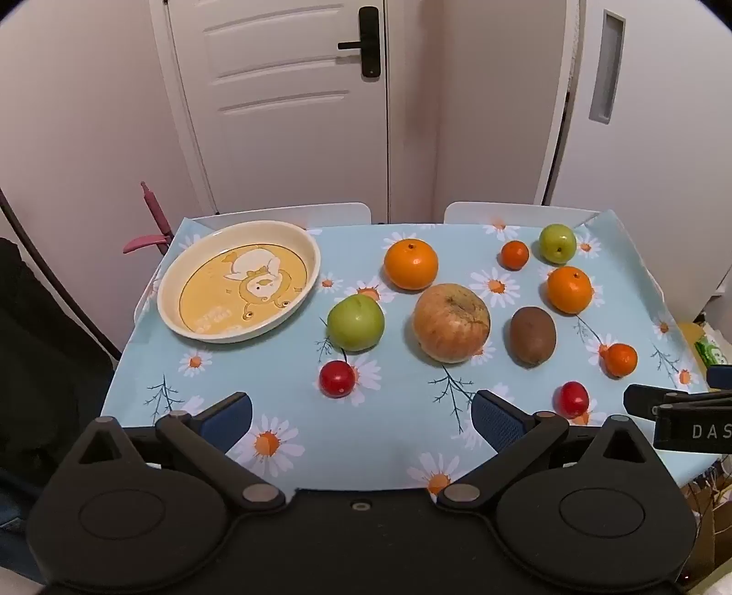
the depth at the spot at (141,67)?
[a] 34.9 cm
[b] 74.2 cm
[b] 74.2 cm
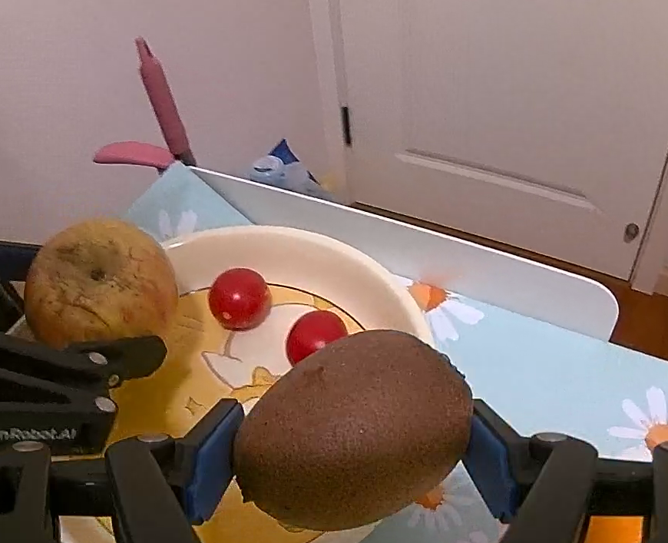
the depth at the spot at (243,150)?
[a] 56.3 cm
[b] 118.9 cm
[b] 118.9 cm
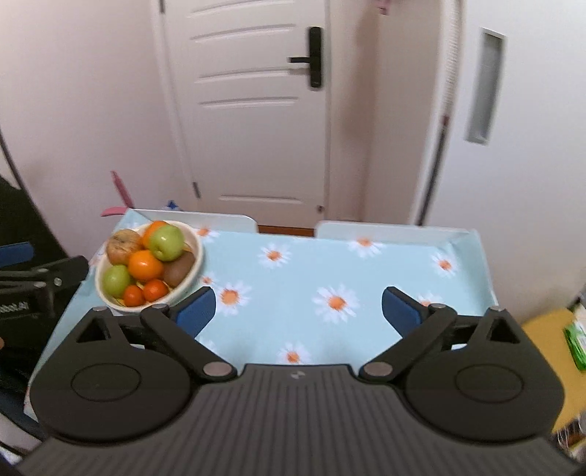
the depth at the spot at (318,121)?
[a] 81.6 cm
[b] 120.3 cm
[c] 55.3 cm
[b] 120.3 cm
